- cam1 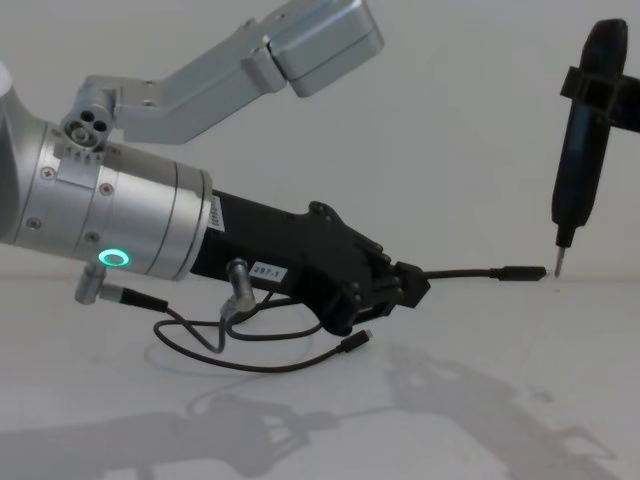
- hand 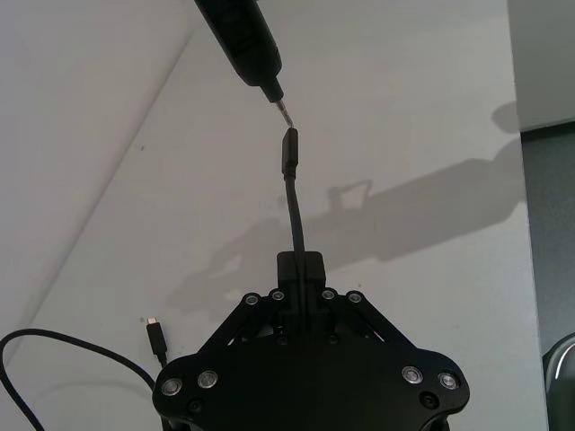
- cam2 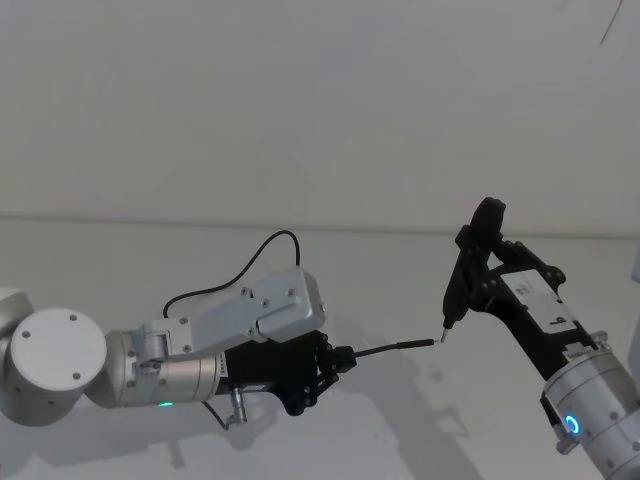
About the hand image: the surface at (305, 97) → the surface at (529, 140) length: 106.2 cm
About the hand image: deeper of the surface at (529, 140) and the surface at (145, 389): The surface at (529, 140)
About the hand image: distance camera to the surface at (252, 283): 29.8 cm
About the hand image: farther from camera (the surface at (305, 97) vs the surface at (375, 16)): The surface at (375, 16)
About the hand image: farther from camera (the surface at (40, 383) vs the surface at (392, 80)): The surface at (392, 80)
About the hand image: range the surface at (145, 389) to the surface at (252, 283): 11.5 cm
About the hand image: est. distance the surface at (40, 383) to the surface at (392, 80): 48.0 cm
